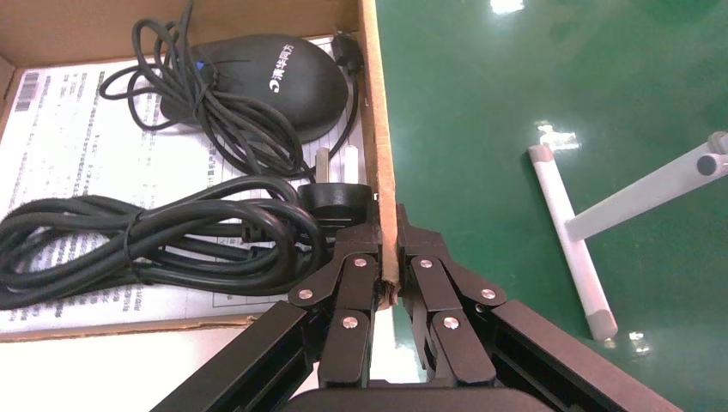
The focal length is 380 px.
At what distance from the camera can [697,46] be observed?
3.817ft

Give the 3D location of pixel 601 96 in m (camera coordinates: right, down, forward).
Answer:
(0.680, -0.329, 1.074)

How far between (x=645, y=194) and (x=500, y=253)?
33.6cm

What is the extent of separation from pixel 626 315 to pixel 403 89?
2.572 feet

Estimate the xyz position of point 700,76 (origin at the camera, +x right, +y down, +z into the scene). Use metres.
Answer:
(1.013, -0.405, 1.127)

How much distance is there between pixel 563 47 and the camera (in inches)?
43.98

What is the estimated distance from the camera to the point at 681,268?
0.912 metres

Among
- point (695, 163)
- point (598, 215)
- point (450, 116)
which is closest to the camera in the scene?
point (695, 163)

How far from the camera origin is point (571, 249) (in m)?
0.897

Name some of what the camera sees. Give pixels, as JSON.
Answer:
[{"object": "black mouse", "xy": [266, 81]}, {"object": "printed paper sheet", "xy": [68, 145]}]

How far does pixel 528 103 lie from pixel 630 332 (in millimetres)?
632

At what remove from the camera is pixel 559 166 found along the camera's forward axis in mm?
993

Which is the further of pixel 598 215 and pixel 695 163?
pixel 598 215

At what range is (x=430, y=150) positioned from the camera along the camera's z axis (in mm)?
979

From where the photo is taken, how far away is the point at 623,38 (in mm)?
1149

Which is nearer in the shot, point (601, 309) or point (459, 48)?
point (601, 309)

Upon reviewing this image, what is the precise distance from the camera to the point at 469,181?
0.959 metres

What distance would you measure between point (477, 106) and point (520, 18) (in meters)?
0.359
